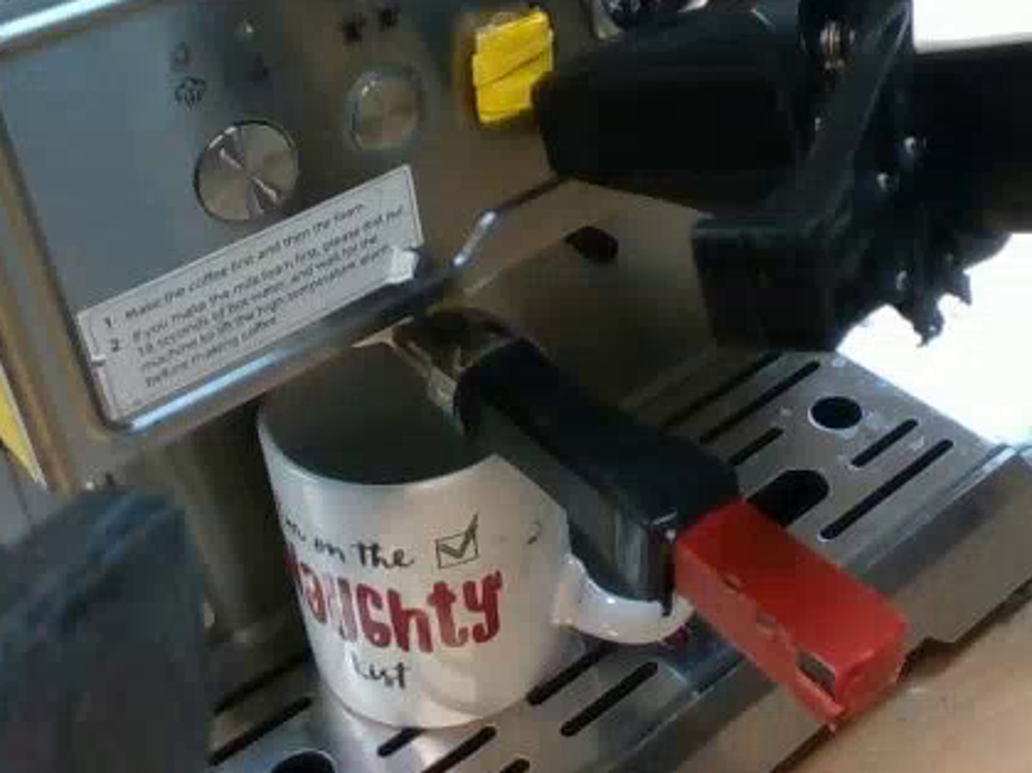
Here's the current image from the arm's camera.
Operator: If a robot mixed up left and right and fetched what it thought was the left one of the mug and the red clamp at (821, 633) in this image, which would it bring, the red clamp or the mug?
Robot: the red clamp
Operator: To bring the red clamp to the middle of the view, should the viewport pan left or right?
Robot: right
